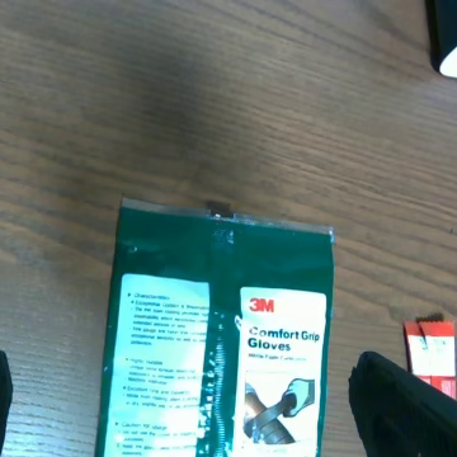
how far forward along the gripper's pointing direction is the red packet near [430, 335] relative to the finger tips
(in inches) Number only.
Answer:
5.6
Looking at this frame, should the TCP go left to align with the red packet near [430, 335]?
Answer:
No.
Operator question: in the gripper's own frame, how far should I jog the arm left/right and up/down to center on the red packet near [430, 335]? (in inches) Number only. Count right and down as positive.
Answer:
(6.7, 4.4)
